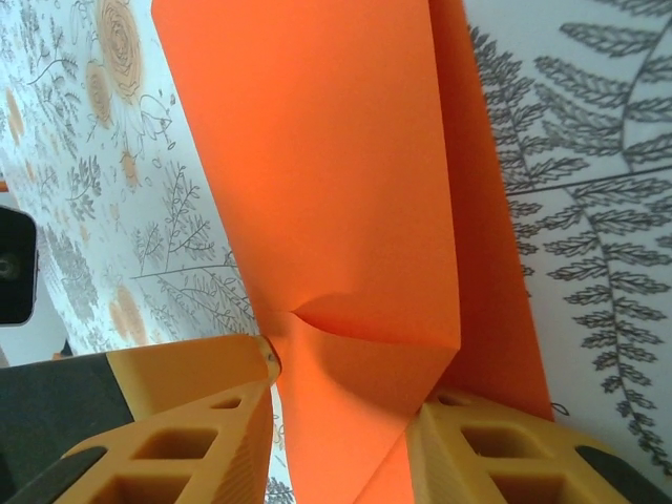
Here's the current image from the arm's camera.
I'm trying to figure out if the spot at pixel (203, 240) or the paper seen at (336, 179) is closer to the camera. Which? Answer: The paper seen at (336, 179).
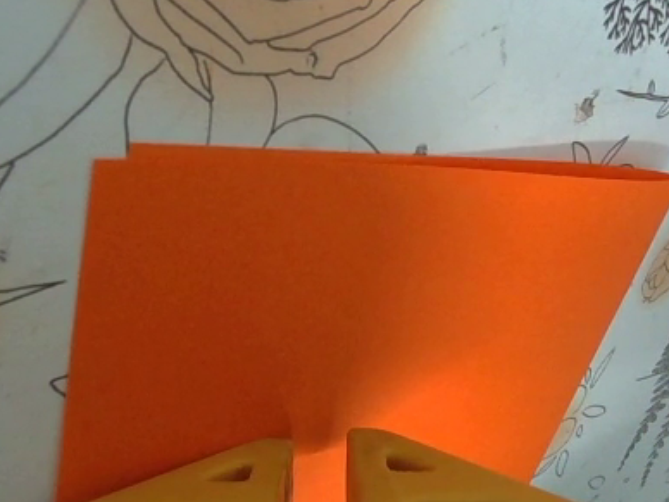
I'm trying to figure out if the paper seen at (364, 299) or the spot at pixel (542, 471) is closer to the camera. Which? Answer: The paper seen at (364, 299).
